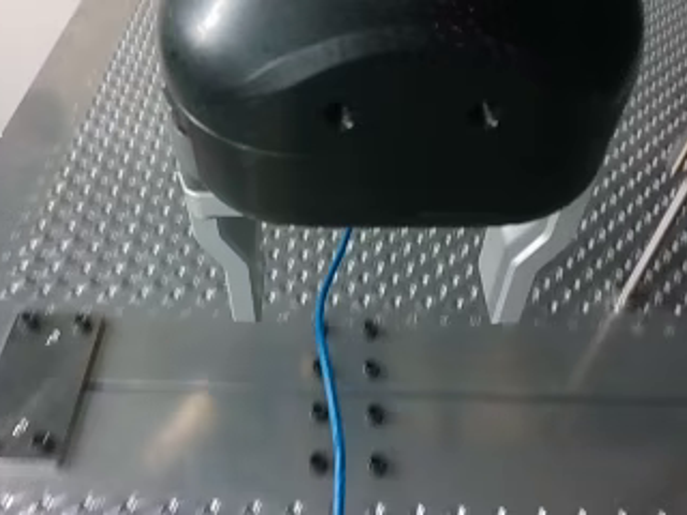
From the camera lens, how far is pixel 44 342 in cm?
36.9

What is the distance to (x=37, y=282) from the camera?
16.08 inches

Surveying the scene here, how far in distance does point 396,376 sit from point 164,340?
13.8cm

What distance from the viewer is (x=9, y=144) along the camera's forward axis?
0.51 metres

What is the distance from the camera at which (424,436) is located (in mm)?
347

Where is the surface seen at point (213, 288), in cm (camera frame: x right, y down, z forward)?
(-8.3, 2.0, 41.2)

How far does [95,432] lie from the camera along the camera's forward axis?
1.105ft

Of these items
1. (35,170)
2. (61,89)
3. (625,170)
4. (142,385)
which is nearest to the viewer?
(142,385)

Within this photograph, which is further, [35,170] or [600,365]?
[35,170]

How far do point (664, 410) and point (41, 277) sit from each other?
1.247ft

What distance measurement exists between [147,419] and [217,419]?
3.8cm

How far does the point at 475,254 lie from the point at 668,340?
0.13 metres

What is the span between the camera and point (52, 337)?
1.222ft

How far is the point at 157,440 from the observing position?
0.34 metres

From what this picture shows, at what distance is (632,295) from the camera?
424 mm

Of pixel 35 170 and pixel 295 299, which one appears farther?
pixel 35 170

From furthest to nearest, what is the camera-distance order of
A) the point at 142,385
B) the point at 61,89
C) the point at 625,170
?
the point at 61,89 → the point at 625,170 → the point at 142,385

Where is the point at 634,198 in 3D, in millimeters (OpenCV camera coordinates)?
(221, -45, 504)

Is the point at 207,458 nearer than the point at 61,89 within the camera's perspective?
Yes

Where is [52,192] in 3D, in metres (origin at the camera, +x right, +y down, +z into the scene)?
(-0.211, -0.047, 0.472)

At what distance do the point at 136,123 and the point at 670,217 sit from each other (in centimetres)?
40.1

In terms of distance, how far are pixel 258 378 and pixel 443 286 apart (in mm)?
137

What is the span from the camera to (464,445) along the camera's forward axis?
34.5cm
